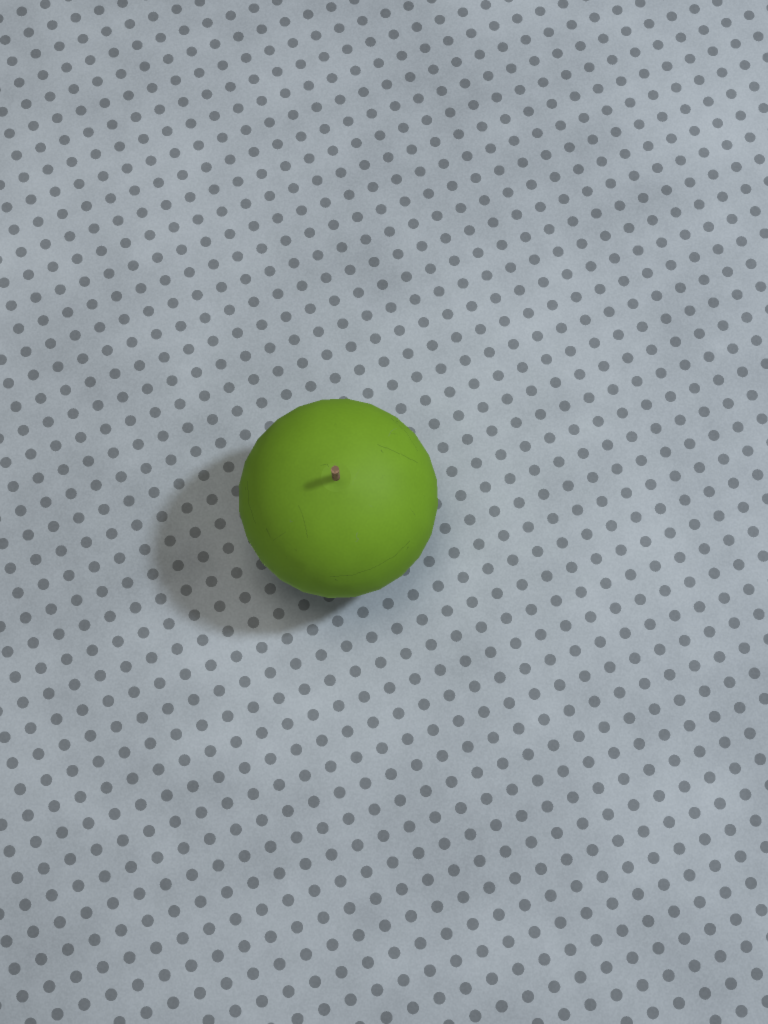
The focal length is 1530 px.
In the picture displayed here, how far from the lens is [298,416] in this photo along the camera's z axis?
0.494m

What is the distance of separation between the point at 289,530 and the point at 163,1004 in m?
0.164

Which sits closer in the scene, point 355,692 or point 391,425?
point 391,425

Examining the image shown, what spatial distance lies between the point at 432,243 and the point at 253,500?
13.2 centimetres

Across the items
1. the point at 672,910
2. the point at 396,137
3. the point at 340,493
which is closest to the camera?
the point at 340,493

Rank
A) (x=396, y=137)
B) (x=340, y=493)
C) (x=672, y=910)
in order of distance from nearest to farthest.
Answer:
(x=340, y=493)
(x=672, y=910)
(x=396, y=137)

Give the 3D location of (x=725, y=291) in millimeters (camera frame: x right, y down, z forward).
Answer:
(124, -80, 556)

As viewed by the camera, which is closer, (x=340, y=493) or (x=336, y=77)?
(x=340, y=493)

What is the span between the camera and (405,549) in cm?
49.1

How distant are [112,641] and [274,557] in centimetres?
7.6

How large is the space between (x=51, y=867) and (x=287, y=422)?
0.557 ft

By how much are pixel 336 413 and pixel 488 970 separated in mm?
191

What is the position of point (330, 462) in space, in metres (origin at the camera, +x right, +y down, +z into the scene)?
(-0.017, -0.016, 0.480)

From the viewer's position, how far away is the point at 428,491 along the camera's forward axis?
0.495 meters

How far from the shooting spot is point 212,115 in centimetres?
57.0

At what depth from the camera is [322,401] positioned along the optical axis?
501 millimetres

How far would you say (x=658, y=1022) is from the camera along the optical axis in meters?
0.504

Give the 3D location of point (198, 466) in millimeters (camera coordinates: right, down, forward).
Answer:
(-66, -16, 542)

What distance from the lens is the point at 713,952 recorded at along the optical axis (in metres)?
0.508

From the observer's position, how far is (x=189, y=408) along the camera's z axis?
0.547m

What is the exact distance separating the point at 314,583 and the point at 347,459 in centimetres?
4.3

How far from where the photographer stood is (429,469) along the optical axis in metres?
0.498
